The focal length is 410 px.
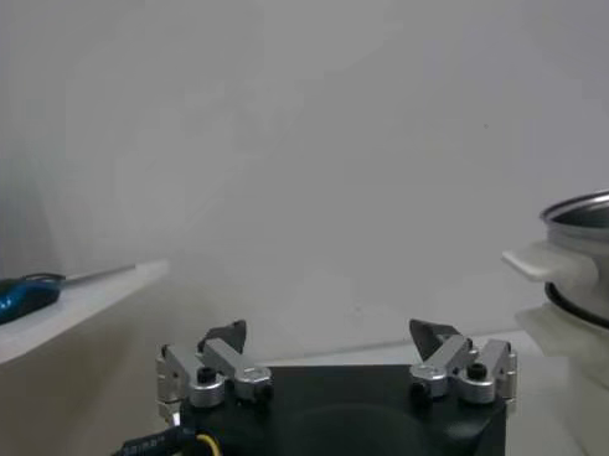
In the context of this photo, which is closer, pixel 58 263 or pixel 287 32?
pixel 287 32

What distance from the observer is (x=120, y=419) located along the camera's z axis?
76.2cm

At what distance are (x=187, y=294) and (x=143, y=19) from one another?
465 mm

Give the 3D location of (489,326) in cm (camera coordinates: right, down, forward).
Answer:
(29.4, 15.7, 64.2)

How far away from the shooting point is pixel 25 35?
704 mm

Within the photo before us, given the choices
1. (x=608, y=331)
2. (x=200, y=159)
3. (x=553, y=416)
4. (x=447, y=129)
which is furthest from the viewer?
(x=200, y=159)

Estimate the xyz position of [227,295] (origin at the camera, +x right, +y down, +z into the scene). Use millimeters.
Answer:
(-132, 116, 700)

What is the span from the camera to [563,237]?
12.34 inches

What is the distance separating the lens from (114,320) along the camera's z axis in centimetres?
73.7

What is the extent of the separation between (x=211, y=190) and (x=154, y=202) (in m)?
0.10

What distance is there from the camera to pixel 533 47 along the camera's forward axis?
58.9 cm

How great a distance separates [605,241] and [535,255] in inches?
2.41

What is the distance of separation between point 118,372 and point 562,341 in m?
0.72

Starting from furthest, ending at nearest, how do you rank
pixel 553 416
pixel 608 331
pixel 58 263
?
pixel 58 263
pixel 553 416
pixel 608 331

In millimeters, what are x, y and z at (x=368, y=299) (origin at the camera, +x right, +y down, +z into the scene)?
(106, 116, 665)

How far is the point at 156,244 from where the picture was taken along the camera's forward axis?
70.7cm

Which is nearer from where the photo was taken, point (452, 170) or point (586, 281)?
point (586, 281)

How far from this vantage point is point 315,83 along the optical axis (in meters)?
0.64

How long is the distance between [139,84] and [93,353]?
491mm

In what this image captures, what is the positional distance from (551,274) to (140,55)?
2.209ft

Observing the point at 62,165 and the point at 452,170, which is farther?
the point at 62,165

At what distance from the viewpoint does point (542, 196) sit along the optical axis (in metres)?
0.61

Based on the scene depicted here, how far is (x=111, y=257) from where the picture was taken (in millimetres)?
722
